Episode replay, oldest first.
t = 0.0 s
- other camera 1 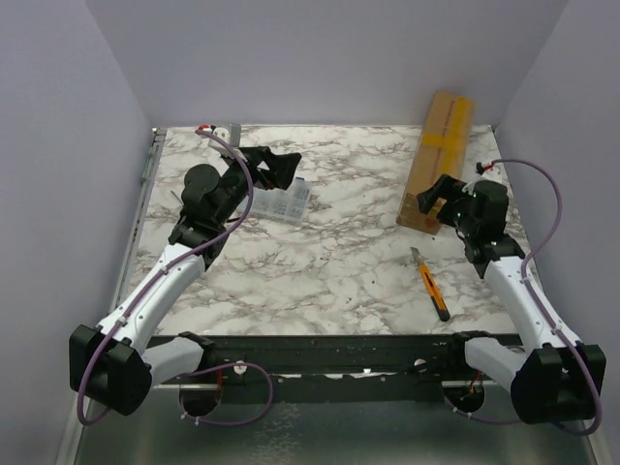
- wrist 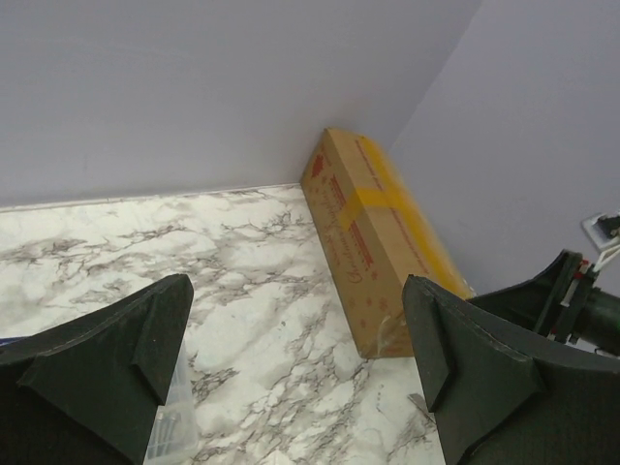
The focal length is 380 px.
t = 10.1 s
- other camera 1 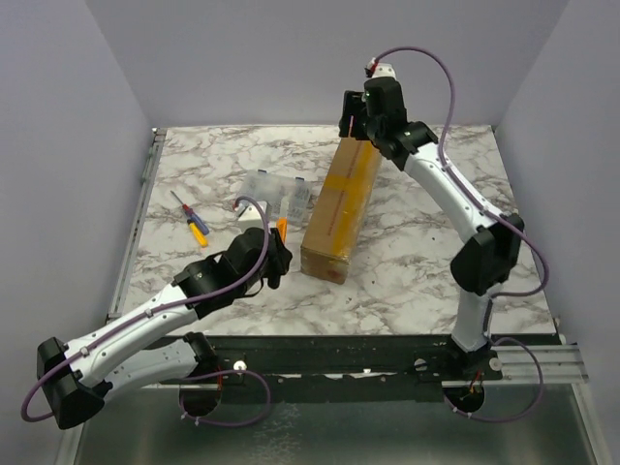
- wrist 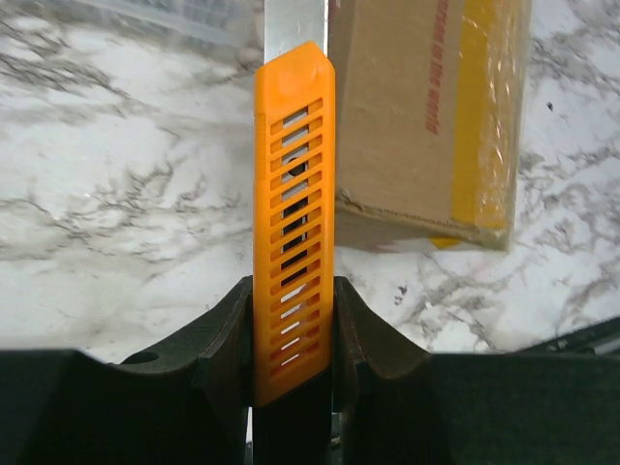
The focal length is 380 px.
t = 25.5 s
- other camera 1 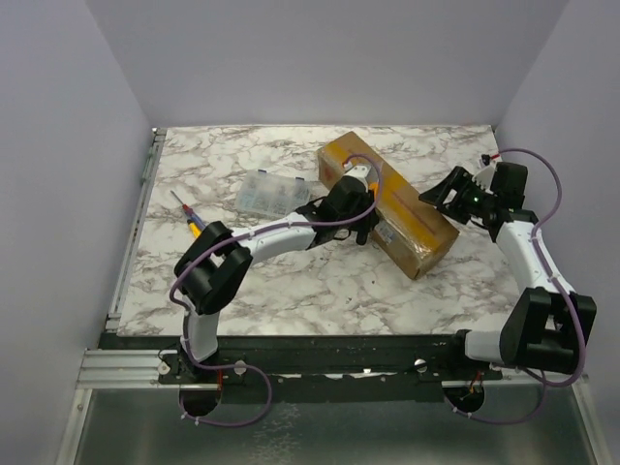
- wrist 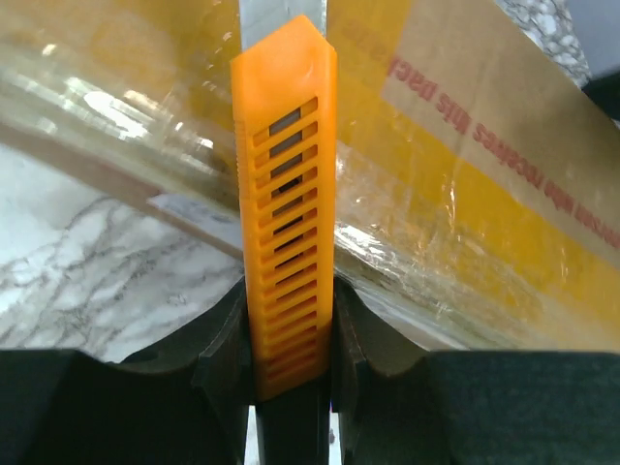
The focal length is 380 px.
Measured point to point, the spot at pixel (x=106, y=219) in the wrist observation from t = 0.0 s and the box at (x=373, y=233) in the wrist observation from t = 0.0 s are 40 cm apart.
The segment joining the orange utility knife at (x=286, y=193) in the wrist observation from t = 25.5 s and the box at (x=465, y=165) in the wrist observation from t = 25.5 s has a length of 8 cm.
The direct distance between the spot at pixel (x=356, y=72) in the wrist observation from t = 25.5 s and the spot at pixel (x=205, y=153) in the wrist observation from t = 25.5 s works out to 5 cm.
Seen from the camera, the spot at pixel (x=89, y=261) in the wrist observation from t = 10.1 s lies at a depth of 27 cm.
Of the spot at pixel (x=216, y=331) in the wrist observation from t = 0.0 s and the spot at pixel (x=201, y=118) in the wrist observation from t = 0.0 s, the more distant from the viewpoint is the spot at pixel (x=201, y=118) in the wrist observation from t = 0.0 s.
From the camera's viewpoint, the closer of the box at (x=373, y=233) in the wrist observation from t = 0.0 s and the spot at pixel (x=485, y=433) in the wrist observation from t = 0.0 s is the spot at pixel (x=485, y=433) in the wrist observation from t = 0.0 s.
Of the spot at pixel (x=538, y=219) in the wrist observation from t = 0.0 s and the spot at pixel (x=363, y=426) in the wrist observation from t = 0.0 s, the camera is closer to the spot at pixel (x=363, y=426) in the wrist observation from t = 0.0 s.
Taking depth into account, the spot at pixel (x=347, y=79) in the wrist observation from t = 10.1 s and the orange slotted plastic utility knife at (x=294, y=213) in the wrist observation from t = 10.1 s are 12 cm apart.
